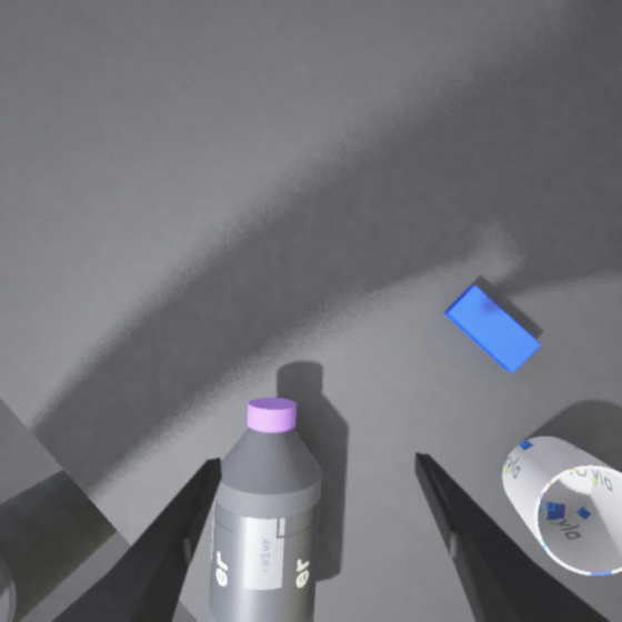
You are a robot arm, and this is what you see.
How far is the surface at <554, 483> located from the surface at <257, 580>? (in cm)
19

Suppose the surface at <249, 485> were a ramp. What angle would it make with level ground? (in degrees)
37

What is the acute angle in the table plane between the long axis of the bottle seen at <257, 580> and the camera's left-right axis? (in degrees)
87

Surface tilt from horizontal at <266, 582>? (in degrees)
14

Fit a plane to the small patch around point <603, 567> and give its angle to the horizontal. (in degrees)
88

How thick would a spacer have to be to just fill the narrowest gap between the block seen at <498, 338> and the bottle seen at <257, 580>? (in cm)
11

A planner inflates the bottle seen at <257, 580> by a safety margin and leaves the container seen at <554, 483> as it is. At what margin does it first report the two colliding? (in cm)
12

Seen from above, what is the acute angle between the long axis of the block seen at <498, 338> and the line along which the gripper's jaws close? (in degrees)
45

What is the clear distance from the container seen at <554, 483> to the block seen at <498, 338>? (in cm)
5

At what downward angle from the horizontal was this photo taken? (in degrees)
83

